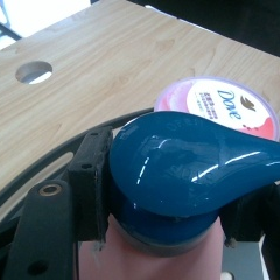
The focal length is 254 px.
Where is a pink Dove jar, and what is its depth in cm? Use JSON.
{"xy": [224, 105], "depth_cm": 20.4}
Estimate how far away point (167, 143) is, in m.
0.08
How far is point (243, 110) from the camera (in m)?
0.20
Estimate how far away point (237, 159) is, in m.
0.08
